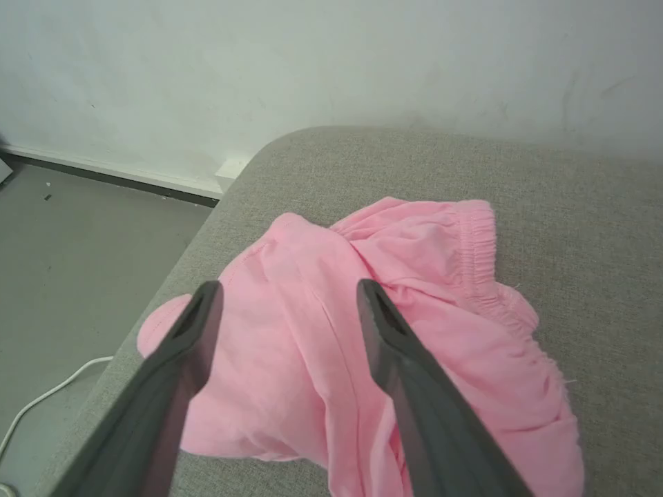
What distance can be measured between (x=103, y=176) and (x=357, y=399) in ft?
3.360

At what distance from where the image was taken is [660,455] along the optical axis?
0.530 feet

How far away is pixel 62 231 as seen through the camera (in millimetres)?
836

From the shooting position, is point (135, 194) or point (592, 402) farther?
point (135, 194)

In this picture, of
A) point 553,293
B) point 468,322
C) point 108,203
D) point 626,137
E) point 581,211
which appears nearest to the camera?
point 468,322

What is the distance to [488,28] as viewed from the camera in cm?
31.6

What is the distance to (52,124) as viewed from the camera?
0.728m

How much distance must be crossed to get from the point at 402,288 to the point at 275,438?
9.5 cm

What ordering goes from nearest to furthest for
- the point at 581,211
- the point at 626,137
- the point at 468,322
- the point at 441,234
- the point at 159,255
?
the point at 468,322 → the point at 441,234 → the point at 581,211 → the point at 626,137 → the point at 159,255

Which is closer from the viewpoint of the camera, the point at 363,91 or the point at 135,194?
the point at 363,91

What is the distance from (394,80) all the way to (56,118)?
773mm

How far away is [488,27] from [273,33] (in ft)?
0.761

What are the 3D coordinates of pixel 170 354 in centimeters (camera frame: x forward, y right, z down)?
(7.2, -3.5, 2.3)

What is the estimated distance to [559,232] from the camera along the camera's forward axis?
24.8cm

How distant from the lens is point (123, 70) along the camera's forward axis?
20.20 inches

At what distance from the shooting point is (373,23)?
344 millimetres

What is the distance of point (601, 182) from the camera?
0.272 m

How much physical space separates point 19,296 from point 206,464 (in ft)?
2.729

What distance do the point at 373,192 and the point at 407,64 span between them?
17.5 centimetres

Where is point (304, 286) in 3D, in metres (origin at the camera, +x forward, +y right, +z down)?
(0.190, -0.016, 0.022)

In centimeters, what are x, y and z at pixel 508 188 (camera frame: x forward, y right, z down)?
(28.1, 14.2, -4.9)

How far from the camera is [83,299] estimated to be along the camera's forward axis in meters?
0.690

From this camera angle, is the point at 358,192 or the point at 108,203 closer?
the point at 358,192
